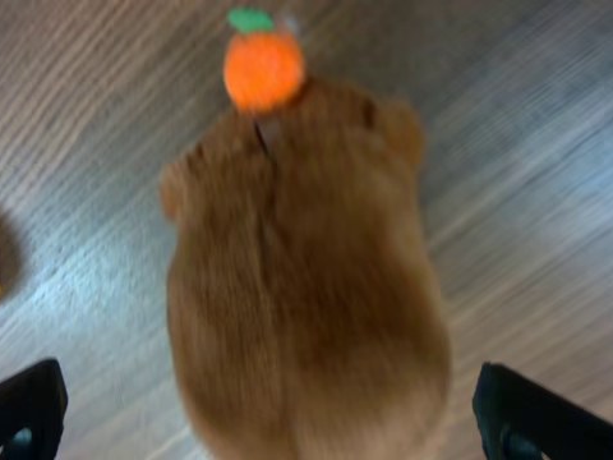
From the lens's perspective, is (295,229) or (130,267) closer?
(295,229)

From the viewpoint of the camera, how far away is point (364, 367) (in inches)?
3.30

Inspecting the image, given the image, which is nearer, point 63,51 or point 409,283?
point 409,283

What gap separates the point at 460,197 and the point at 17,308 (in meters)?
0.196

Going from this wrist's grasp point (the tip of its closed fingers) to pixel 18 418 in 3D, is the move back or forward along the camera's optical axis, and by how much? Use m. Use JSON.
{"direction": "back", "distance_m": 0.021}

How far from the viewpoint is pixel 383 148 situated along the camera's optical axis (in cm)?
10.2

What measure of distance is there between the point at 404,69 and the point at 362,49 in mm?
16

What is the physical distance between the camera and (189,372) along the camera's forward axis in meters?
0.088

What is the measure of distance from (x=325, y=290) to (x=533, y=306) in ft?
0.411

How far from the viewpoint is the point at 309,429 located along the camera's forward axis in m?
0.081

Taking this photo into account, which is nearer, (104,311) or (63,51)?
(63,51)

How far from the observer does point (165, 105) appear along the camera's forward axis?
0.491 feet

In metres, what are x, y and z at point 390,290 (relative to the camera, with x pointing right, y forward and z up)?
(0.017, 0.089, -0.013)

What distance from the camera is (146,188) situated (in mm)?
160

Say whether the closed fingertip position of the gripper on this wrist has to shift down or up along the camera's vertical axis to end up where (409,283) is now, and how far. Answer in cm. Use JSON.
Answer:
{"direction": "up", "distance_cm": 2.3}

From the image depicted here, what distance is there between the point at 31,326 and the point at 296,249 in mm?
161

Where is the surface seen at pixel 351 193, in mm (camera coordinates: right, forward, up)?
(10, 94, 8)

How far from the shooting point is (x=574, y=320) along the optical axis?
176 millimetres

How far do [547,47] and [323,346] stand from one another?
0.422 feet

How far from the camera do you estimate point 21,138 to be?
6.04 inches

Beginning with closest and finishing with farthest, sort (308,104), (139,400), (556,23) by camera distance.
(308,104), (556,23), (139,400)

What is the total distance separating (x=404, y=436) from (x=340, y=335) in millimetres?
25

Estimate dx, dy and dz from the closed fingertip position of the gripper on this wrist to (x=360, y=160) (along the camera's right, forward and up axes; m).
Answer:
(0.020, 0.002, 0.051)

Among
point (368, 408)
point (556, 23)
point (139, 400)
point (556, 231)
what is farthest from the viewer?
point (139, 400)

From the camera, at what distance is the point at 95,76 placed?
14.6cm

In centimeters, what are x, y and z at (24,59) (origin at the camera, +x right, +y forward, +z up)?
(-10.4, 14.4, 6.3)

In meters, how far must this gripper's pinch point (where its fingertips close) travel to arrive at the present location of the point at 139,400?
0.130
